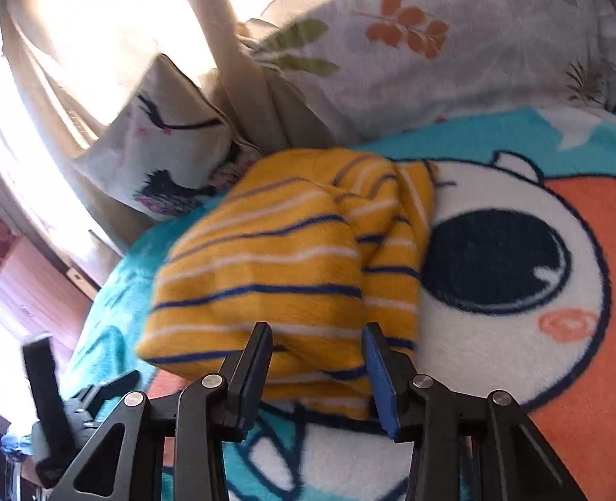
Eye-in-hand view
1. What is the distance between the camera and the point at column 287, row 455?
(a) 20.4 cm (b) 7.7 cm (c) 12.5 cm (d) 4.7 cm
(c) 12.5 cm
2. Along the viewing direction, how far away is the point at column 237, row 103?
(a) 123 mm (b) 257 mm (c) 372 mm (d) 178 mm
(c) 372 mm
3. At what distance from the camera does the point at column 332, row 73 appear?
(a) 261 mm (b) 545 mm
(a) 261 mm
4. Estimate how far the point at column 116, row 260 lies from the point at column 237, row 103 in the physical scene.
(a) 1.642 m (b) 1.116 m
(b) 1.116 m
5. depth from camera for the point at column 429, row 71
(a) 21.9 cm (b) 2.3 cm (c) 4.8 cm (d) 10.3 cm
(a) 21.9 cm
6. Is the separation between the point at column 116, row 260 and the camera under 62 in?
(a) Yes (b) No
(a) Yes
